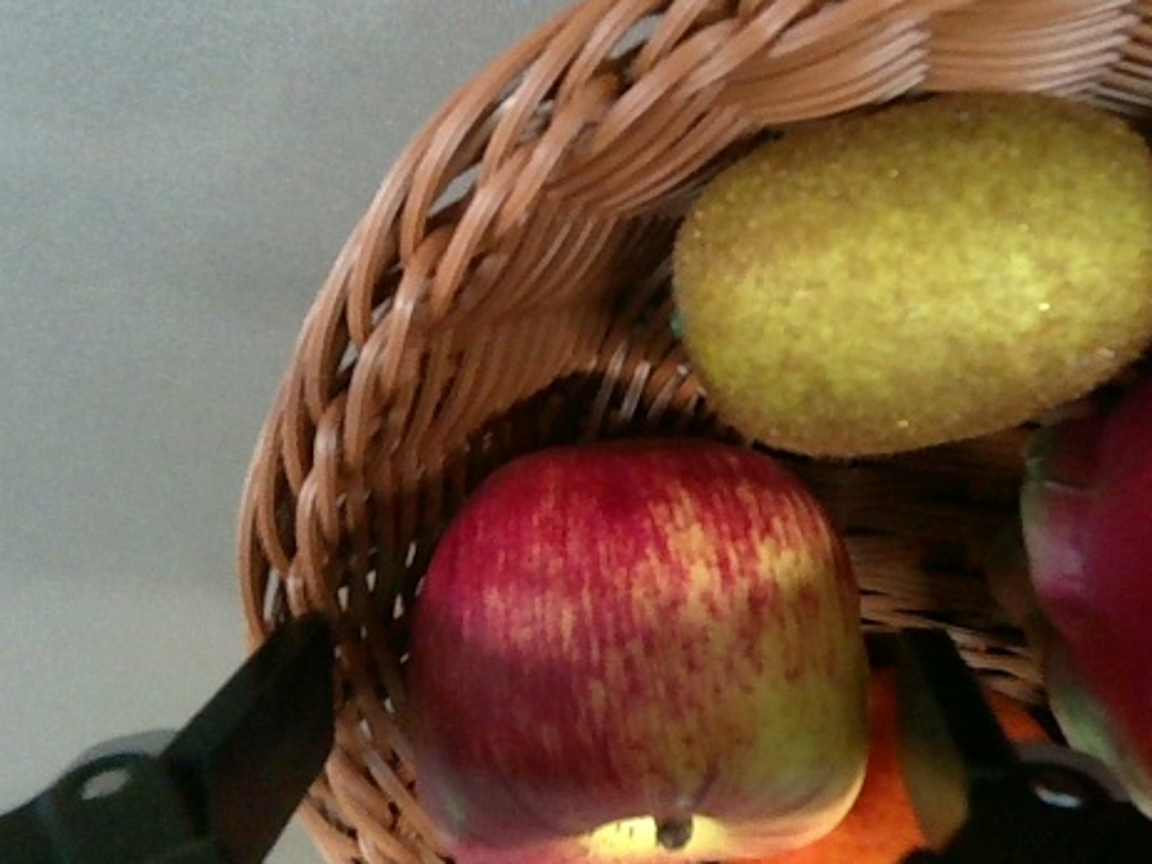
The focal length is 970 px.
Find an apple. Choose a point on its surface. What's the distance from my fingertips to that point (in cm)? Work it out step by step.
Where the fingertips would meet: pixel (619, 684), depth ≈ 16.4 cm
Apple: pixel (640, 671), depth ≈ 12.4 cm
Forward = object depth − fingertip depth = 12.4 − 16.4 = -4.0 cm
Right of the fingertips ≈ 0.5 cm
Down from the fingertips ≈ -1.7 cm
Distance = √(forward² + right² + down²) = √((-4.0)² + 0.5² + (-1.7)²) = 4.4 cm
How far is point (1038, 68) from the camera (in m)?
0.125
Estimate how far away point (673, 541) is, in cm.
13.2
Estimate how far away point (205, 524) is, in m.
0.224
